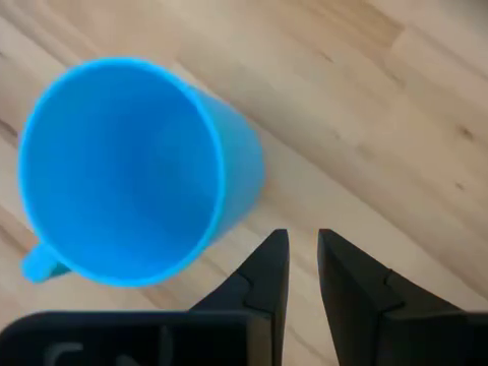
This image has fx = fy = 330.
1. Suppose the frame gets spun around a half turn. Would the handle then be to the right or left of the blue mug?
right
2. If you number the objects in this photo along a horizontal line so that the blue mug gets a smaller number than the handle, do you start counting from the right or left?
right
